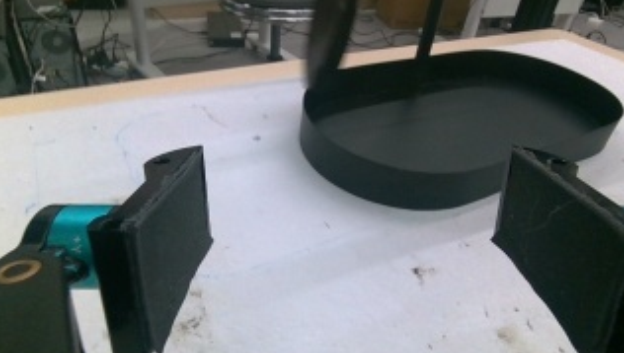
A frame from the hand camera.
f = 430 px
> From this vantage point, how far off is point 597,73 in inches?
19.8 inches
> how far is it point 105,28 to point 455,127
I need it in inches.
84.5 inches
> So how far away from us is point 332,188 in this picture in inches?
11.1 inches
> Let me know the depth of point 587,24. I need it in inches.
116.4 inches
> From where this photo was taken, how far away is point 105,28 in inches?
81.3 inches
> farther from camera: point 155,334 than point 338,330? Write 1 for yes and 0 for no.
0
